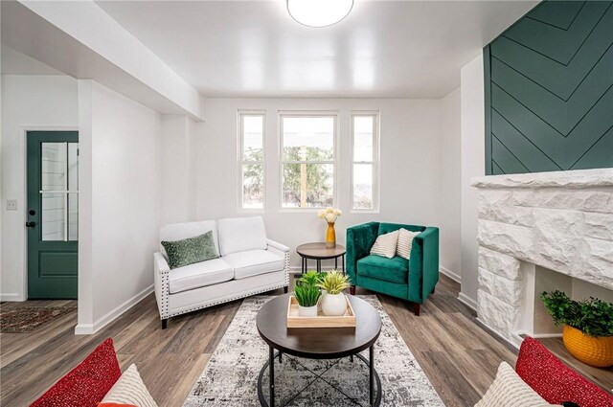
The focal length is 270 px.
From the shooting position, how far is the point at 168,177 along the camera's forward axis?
151 inches

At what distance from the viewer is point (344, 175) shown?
422cm

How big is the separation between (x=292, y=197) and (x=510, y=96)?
2915 millimetres

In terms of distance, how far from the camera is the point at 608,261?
160 centimetres

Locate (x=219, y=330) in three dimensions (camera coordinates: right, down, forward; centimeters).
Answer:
(-81, 120, 256)

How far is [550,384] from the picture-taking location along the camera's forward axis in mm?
862

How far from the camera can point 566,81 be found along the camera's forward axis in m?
1.93

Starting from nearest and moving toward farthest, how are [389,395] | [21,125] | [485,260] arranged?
[389,395] < [485,260] < [21,125]

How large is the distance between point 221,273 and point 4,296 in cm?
264

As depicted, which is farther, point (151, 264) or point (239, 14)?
point (151, 264)

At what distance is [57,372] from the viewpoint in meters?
2.01

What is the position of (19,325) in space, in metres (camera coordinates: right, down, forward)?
(-2.77, 1.17, 2.63)

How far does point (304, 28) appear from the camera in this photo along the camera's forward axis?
232 cm

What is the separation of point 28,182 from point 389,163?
15.2ft

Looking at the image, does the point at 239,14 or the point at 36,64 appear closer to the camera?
the point at 239,14

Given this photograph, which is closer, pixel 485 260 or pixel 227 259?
pixel 485 260

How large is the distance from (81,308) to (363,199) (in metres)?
3.64

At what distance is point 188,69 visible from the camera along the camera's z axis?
3.14 m

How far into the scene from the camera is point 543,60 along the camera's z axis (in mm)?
2105

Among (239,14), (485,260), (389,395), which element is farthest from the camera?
(485,260)

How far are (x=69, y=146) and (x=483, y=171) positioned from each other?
463 cm

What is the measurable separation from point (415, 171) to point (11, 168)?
17.0 ft

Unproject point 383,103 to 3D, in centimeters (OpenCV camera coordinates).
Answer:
(118, -153, 418)
